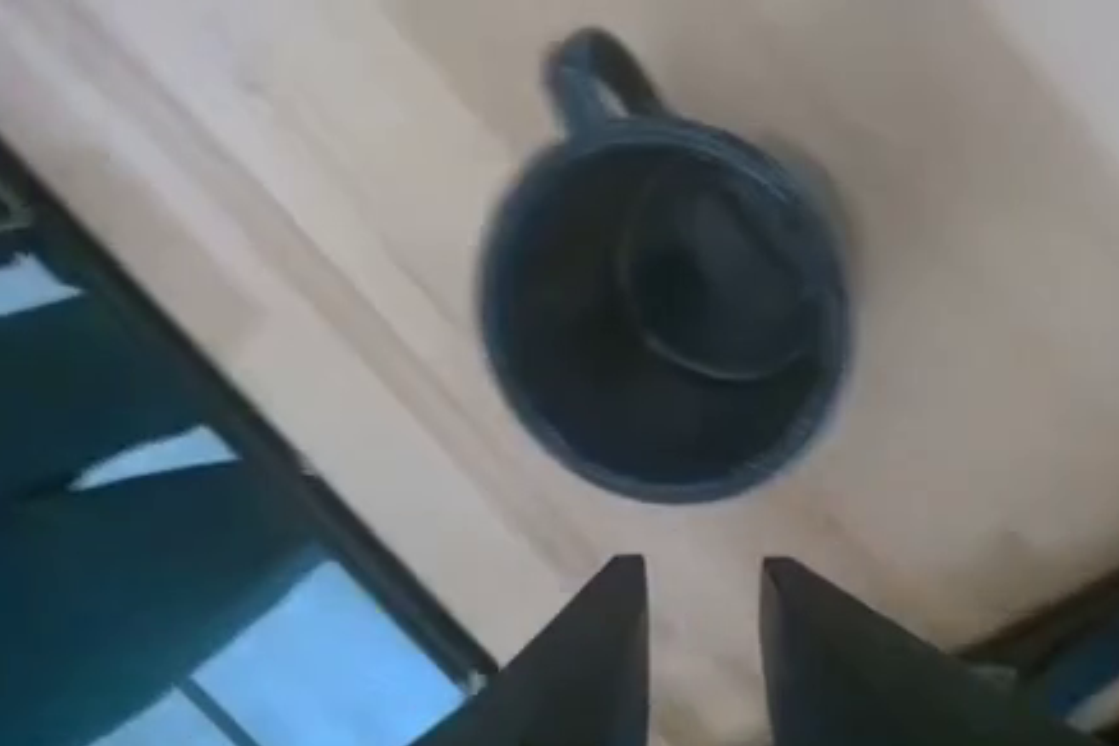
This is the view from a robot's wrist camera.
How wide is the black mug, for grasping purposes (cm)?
Roughly 10.1 centimetres
